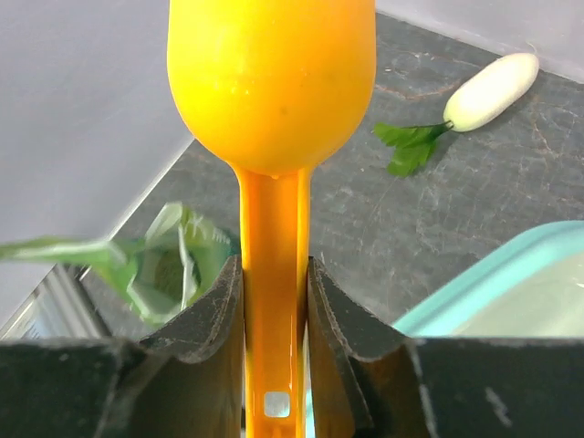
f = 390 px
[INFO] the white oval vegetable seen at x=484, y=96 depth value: 48.2 cm
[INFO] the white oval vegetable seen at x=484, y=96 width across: 5.6 cm
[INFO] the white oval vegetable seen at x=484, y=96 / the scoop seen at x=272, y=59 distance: 47.4 cm
